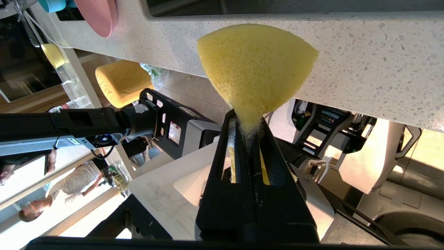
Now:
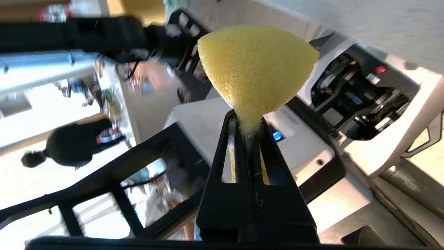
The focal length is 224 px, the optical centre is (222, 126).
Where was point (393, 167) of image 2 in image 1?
[399, 169]
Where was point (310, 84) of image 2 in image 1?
[290, 111]
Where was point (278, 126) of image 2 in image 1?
hidden
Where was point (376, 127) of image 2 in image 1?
[363, 135]
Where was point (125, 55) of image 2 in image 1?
[104, 141]
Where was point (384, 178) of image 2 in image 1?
[396, 181]
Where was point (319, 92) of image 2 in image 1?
[301, 117]
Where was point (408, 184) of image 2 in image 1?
[423, 182]
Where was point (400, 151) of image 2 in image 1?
[391, 153]
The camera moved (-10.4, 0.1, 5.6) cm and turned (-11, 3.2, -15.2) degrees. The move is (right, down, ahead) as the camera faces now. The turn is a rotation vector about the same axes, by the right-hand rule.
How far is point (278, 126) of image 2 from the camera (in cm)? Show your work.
Match in image 1: hidden, so can't triangulate
Depth: about 38.9 cm
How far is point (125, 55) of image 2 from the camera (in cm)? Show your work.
Match in image 1: (104, 141)
Lens distortion: small
Corrected for the turn = (104, 141) rotated by (11, -3.2, 15.2) degrees = (91, 63)
Parallax in x = 91 - 125 = -34 px
Pixels from centre = 91 - 222 = -131 px
Depth = (focal length * move right - pixels from centre * move ahead) / parallax = (224 * (-10.4) - (-131) * 5.6) / (-34) = (-2329.6 - (-733.6)) / (-34) = -1596 / (-34) = 46.9 cm
